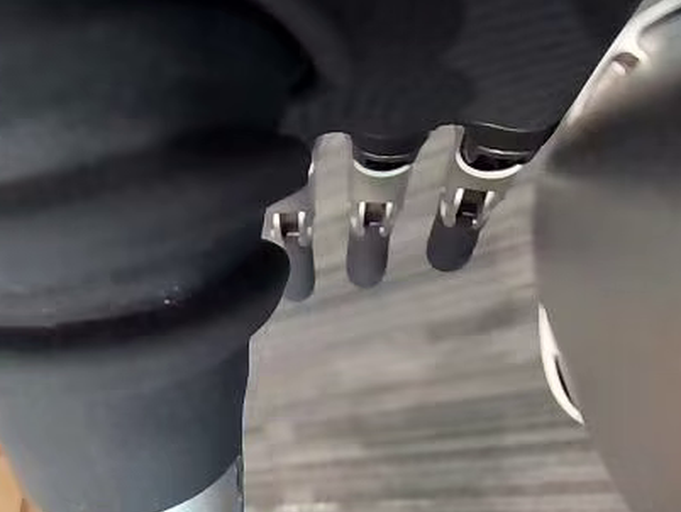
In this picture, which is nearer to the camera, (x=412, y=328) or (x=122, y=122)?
(x=122, y=122)

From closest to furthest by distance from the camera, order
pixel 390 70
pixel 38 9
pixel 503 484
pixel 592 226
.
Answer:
pixel 38 9 < pixel 390 70 < pixel 592 226 < pixel 503 484

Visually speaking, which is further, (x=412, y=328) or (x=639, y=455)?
(x=412, y=328)

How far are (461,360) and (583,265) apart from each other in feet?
1.343

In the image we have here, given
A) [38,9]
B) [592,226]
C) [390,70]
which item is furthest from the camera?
[592,226]

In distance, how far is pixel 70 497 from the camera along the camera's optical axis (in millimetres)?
55

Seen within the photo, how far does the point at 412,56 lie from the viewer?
0.082 m

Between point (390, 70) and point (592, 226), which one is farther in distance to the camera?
point (592, 226)

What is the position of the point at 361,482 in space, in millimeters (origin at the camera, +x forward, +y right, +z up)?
(569, 25, -264)

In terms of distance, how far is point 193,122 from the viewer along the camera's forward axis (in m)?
0.052

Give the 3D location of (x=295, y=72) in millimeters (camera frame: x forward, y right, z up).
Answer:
(67, -6, 23)

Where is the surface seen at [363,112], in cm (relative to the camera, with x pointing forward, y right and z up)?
(9.3, 0.4, 2.4)

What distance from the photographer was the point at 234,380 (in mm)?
65

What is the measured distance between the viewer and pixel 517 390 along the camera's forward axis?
503 mm

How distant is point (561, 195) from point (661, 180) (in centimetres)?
4.0

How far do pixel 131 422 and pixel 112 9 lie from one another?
41mm

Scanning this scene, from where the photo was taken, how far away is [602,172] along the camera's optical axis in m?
0.126

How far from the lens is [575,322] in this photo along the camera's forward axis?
0.444 ft

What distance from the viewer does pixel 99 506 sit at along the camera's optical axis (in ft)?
0.186

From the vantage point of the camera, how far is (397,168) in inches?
5.94

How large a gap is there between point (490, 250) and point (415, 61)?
446 millimetres

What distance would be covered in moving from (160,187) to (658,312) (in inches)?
3.49
